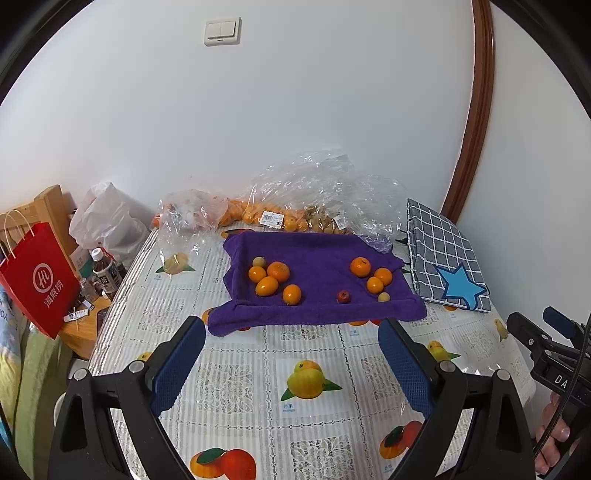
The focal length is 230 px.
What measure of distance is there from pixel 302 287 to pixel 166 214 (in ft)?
1.13

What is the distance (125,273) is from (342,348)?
1.957 ft

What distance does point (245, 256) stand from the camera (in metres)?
0.45

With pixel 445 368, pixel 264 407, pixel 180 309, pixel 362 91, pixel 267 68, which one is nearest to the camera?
pixel 445 368

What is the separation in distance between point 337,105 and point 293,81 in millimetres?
132

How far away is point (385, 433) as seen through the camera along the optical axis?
223 mm

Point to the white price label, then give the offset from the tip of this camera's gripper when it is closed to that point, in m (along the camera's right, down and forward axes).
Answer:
(272, 219), offset (-0.050, -0.127, 0.435)

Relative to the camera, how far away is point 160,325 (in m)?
0.32

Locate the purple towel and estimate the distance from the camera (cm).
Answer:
(318, 255), 50.6 cm

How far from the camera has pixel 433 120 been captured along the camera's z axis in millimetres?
517

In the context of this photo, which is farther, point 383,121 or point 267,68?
point 383,121

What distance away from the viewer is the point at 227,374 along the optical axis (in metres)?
0.28

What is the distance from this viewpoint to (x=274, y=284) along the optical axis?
395 millimetres

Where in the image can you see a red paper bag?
(39,279)

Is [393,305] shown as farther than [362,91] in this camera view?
No

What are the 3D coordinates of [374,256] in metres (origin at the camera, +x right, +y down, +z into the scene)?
(0.191, 0.001, 0.506)

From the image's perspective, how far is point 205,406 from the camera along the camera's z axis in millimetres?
239

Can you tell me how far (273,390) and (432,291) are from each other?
374 mm

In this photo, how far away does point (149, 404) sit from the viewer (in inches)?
2.02

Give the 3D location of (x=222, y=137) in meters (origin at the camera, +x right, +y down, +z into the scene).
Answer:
(-0.185, -0.317, 0.528)
